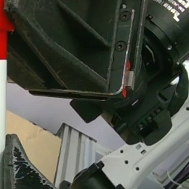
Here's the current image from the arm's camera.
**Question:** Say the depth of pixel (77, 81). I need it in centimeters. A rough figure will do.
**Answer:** 16 centimeters, roughly.

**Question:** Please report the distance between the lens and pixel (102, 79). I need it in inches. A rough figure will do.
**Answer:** About 6 inches.

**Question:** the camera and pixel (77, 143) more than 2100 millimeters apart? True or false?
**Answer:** False

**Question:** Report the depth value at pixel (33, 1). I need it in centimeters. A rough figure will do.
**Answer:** It's about 12 centimeters away.

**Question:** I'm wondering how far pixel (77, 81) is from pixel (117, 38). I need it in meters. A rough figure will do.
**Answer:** Best guess: 0.04 meters.

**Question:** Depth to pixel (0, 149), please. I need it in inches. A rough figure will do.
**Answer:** 4 inches, roughly.

